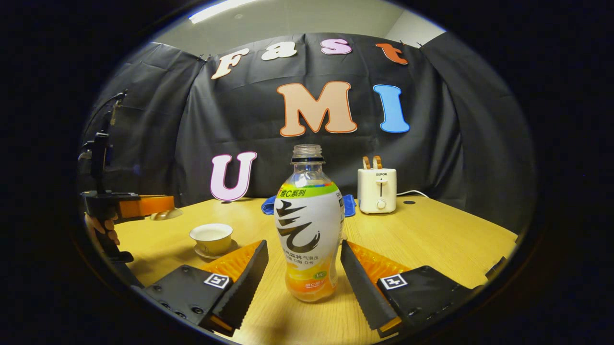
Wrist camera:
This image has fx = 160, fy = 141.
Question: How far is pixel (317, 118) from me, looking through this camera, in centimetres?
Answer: 66.6 cm

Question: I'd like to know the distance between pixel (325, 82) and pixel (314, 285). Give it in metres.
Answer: 0.873 m

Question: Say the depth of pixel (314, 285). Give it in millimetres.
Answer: 112 mm

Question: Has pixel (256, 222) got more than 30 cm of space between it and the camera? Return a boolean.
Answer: True

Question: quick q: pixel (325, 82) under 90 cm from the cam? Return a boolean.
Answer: True

